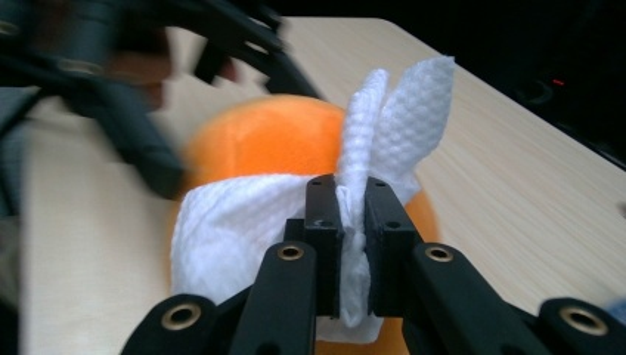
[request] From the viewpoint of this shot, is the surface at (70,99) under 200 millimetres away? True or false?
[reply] True.
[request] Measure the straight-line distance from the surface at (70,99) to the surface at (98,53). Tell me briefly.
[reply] Best guess: 19 millimetres.
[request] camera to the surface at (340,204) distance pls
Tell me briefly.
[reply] 88 millimetres, roughly.
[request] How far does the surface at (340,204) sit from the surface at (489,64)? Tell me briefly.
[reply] approx 1657 millimetres
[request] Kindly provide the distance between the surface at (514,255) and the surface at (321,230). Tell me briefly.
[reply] roughly 265 millimetres
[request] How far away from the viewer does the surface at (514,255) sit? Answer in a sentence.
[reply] It's 268 millimetres away.
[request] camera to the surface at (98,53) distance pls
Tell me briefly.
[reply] Roughly 109 millimetres from the viewpoint.
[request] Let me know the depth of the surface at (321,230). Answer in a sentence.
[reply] The surface at (321,230) sits about 70 millimetres away.
